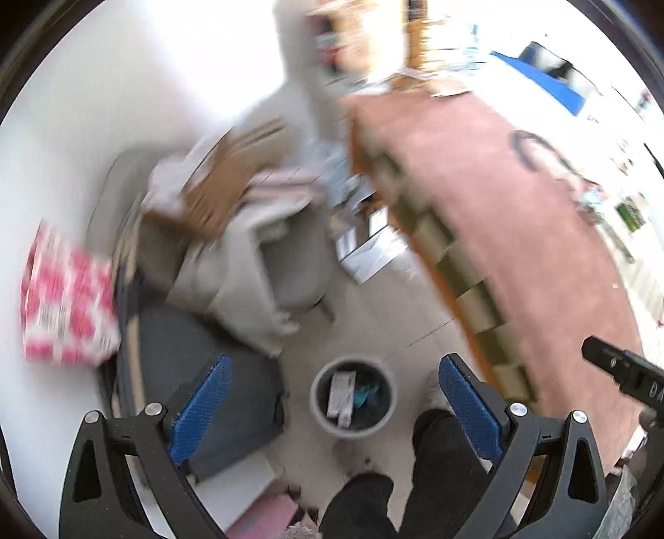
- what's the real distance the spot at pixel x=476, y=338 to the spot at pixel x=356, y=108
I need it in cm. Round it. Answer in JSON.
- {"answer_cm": 50}
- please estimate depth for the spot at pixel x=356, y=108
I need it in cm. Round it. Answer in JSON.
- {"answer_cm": 41}
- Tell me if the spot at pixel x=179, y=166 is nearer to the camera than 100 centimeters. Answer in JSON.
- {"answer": true}
